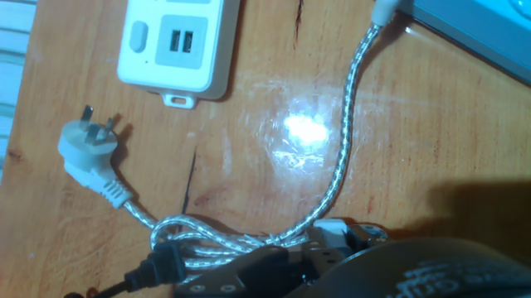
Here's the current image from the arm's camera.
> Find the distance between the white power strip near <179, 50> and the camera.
0.243m
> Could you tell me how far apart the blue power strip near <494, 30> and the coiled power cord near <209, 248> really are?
0.215m
